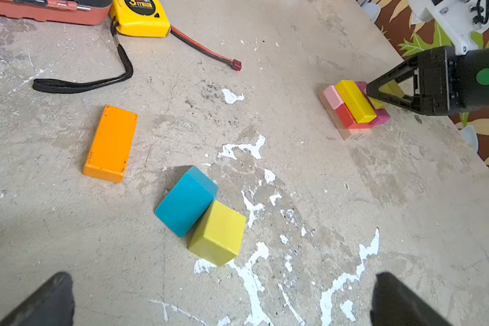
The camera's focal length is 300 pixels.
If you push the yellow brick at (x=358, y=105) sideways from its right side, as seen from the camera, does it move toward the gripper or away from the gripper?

toward the gripper

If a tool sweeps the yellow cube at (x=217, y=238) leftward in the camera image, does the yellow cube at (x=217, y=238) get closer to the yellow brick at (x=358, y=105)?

no

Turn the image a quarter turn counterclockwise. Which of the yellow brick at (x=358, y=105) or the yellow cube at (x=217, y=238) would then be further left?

the yellow brick

